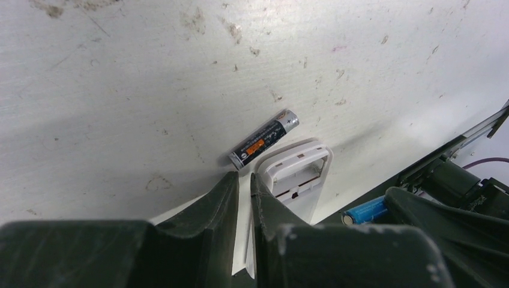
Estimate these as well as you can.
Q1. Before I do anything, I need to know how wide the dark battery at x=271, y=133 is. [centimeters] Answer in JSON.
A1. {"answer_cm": 1.0}

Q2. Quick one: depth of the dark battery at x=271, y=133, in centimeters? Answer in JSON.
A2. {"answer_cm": 13.6}

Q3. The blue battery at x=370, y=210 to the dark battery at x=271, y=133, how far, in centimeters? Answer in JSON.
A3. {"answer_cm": 7.5}

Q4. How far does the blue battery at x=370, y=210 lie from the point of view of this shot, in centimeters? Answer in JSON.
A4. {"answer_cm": 15.0}

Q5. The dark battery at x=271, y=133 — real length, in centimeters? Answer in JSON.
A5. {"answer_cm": 4.2}

